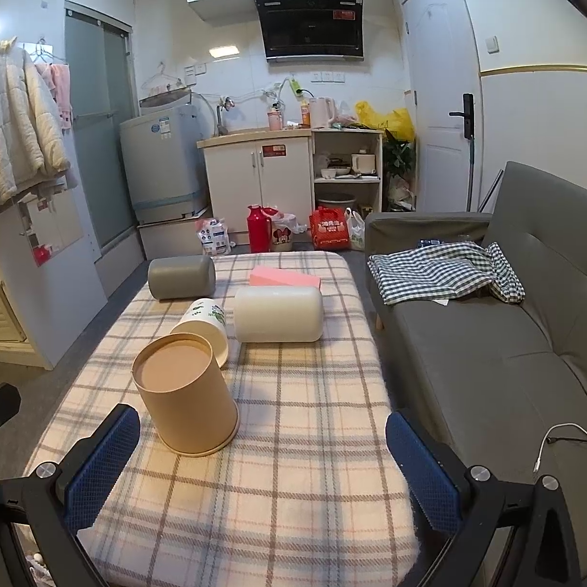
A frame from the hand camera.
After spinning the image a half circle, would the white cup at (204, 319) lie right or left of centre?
Right.
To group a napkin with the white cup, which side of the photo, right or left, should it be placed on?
Left.
